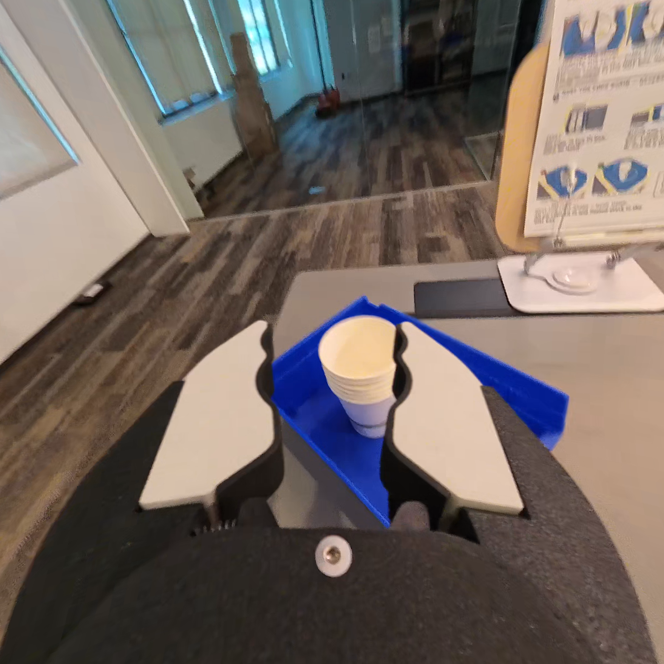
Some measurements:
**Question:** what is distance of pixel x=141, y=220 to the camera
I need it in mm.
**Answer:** about 3020 millimeters

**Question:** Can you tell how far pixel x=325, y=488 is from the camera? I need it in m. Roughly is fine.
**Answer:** about 0.37 meters

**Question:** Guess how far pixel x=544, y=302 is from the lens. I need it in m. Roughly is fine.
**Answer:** about 0.52 meters

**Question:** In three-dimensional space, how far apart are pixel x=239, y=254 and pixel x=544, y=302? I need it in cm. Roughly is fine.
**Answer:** about 232 centimeters

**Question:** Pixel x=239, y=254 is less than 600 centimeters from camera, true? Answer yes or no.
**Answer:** yes

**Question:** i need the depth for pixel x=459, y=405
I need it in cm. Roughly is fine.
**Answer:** about 8 centimeters

